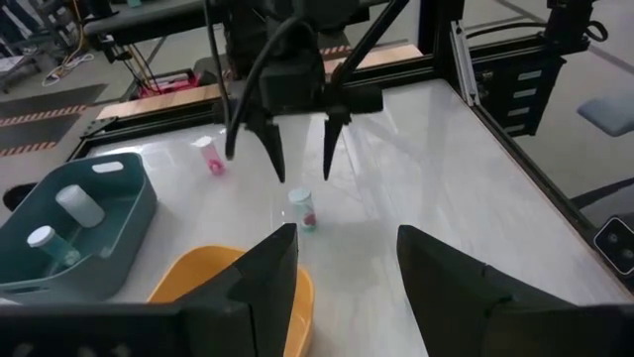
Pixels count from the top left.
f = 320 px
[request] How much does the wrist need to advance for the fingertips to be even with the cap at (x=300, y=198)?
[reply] 24.6cm
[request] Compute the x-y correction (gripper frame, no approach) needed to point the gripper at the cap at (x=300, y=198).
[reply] Left: 3.3cm; down: 9.0cm
